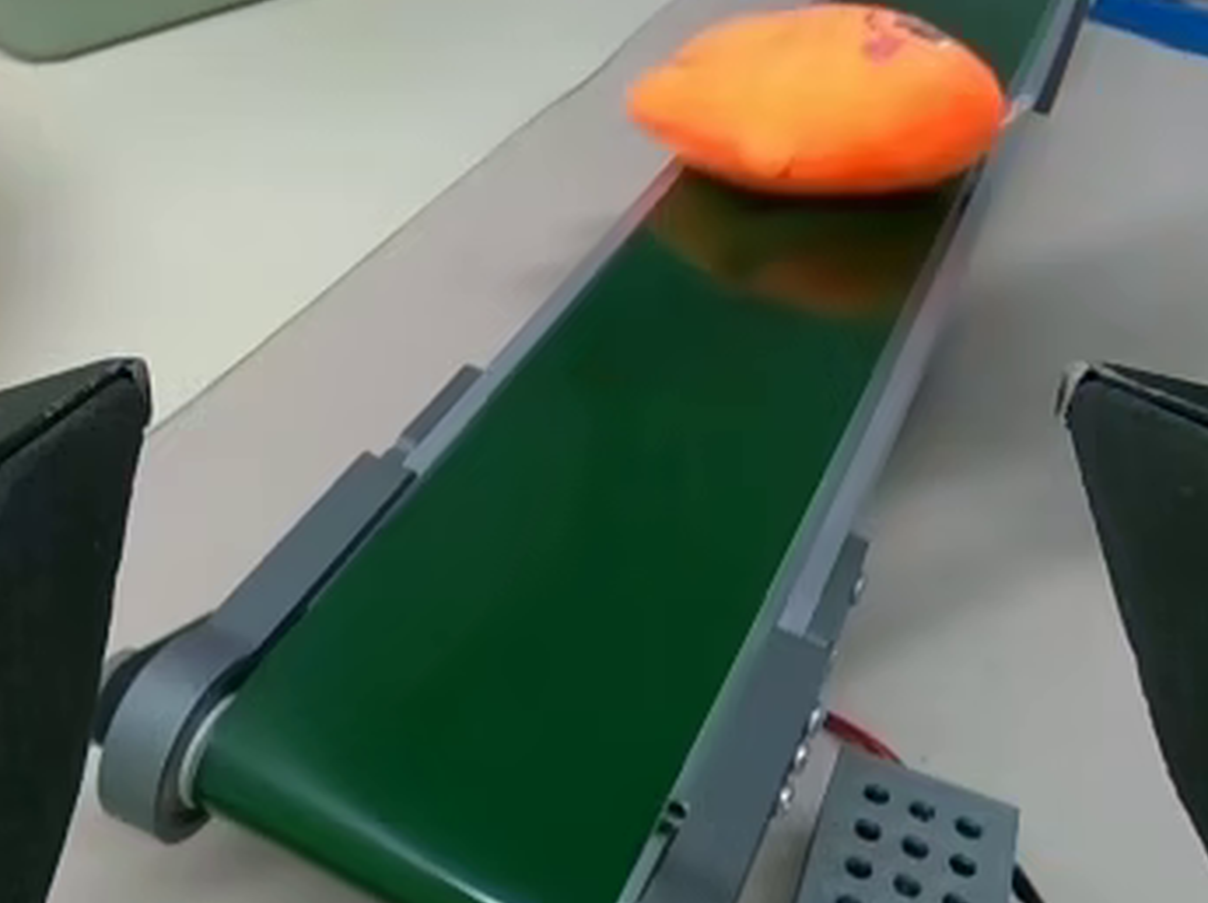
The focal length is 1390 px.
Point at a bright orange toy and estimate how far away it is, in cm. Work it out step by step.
Pixel: (810, 99)
Edges: (628, 99), (1006, 99)
Size in the image = 1006 − 628 = 378 px
True size ≈ 10.5 cm
Depth = focal length × true size ÷ size in the image = 1390 × 10.5 ÷ 378 = 38.6 cm
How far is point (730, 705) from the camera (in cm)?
25.3
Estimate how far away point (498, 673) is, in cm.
25.7
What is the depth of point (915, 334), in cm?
35.5
